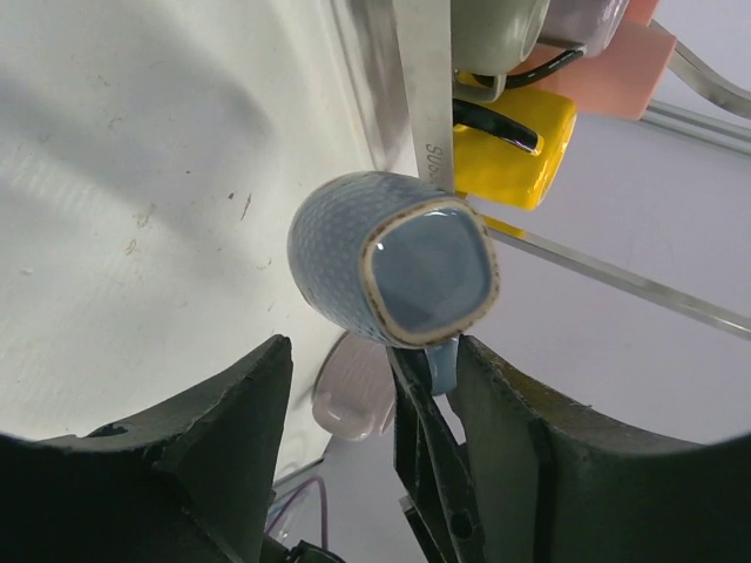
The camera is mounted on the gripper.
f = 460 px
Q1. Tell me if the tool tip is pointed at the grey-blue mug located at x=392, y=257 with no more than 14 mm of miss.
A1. No.

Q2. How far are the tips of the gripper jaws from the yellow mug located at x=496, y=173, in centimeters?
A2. 21 cm from the fingertips.

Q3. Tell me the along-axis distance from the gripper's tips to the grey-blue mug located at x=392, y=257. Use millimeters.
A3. 9 mm along the approach axis.

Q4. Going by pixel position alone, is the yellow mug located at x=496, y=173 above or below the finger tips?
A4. The yellow mug located at x=496, y=173 appears above the finger tips in the 2D image.

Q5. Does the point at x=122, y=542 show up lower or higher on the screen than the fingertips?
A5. The point at x=122, y=542 is lower in the picture.

